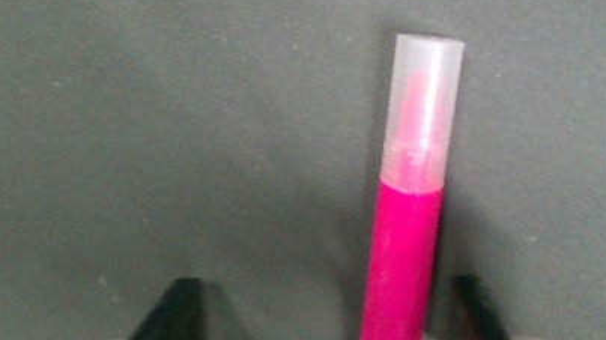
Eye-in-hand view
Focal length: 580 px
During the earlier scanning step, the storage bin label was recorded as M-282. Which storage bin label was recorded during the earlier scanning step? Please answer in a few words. M-282
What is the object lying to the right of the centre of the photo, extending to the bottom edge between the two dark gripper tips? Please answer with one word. Marker
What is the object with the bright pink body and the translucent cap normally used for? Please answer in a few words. Writing or colouring
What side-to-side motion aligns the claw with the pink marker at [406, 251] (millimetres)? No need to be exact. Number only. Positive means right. +21
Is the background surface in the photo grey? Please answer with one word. Yes
